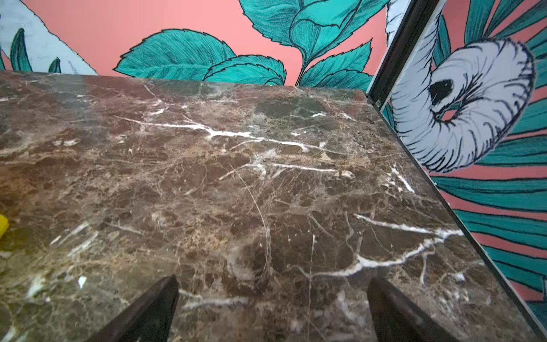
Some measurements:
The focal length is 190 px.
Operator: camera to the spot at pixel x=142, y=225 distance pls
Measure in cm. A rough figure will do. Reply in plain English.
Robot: In camera coordinates, the spot at pixel x=142, y=225 has a depth of 18 cm.
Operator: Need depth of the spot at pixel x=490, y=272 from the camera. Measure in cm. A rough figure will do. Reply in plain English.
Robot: Along the camera's viewing axis, the spot at pixel x=490, y=272 is 18 cm out.
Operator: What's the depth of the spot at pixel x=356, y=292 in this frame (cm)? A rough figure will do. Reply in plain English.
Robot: The range from the camera to the spot at pixel x=356, y=292 is 16 cm.
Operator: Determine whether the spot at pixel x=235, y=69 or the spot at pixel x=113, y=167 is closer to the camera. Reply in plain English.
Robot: The spot at pixel x=235, y=69 and the spot at pixel x=113, y=167 differ in depth, and the closer of them is the spot at pixel x=113, y=167.
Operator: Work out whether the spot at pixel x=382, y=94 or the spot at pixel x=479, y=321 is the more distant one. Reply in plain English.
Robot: Checking the spot at pixel x=382, y=94 against the spot at pixel x=479, y=321, the farther from the camera turns out to be the spot at pixel x=382, y=94.
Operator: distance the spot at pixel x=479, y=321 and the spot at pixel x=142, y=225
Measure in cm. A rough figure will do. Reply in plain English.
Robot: Measured point to point, the spot at pixel x=479, y=321 and the spot at pixel x=142, y=225 are 30 cm apart.
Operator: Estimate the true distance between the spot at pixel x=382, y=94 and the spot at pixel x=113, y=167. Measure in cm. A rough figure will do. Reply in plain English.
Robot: The spot at pixel x=382, y=94 and the spot at pixel x=113, y=167 sit about 50 cm from each other.
